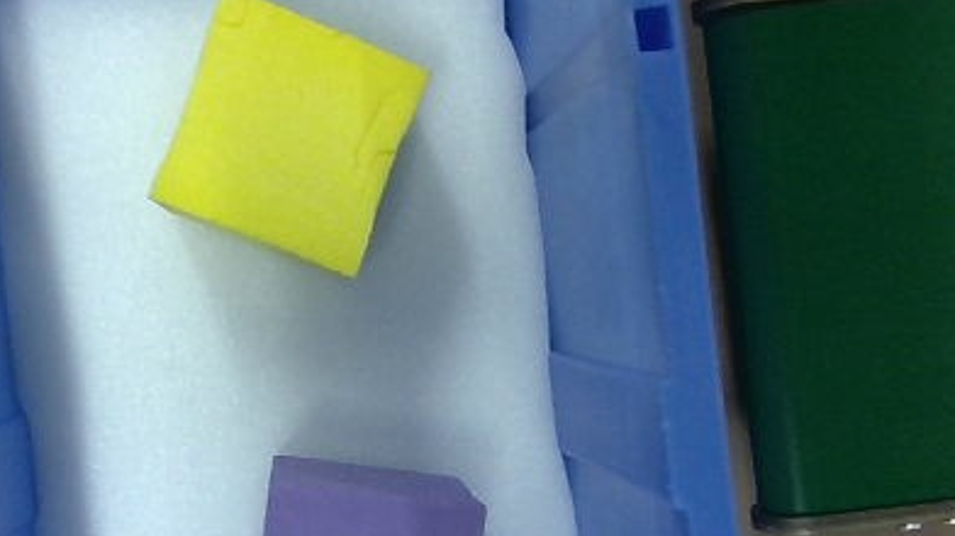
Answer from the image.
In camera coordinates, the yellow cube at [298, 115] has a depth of 29.8cm.
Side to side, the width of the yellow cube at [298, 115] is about 5.6cm.
